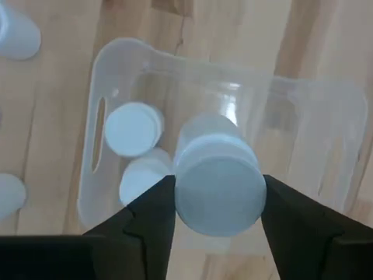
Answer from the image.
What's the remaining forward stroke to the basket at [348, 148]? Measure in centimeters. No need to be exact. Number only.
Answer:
16
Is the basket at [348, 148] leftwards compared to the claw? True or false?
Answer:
false
